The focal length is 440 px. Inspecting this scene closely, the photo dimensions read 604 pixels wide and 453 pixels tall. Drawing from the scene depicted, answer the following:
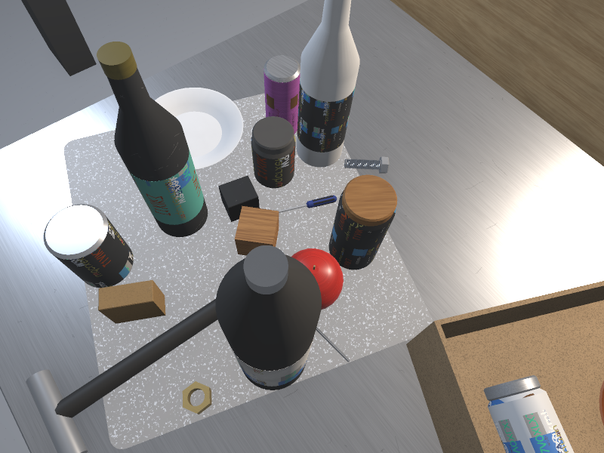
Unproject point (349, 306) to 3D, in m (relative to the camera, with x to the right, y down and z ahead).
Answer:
(0.065, 0.110, 0.602)

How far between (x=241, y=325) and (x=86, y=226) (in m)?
0.294

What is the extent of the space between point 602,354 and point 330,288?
1.255 ft

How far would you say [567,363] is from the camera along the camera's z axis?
22.70 inches

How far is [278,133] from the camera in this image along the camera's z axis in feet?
1.984

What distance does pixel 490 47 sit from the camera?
778mm

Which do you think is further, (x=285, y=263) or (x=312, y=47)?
(x=312, y=47)

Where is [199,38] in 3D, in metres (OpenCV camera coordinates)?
(-0.467, -0.860, 1.986)

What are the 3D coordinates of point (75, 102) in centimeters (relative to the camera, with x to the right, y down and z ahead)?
(-93.1, -50.9, 178.5)

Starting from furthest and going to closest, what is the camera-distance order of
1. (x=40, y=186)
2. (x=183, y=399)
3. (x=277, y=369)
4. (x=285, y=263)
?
(x=40, y=186) → (x=183, y=399) → (x=277, y=369) → (x=285, y=263)

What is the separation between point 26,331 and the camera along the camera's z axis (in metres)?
0.569

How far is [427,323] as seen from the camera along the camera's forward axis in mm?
596

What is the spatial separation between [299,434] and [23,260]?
448 mm

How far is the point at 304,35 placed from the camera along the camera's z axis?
846 millimetres

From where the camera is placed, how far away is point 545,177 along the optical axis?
0.716 m

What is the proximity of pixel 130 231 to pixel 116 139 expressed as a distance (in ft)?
0.664

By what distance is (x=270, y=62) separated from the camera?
24.51 inches

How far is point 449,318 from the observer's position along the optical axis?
47.7cm

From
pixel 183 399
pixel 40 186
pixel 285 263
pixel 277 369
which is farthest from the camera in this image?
pixel 40 186

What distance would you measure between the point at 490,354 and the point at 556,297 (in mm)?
128

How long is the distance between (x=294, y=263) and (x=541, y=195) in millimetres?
531

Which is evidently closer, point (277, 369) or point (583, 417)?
point (277, 369)

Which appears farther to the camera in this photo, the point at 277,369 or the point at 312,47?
the point at 312,47
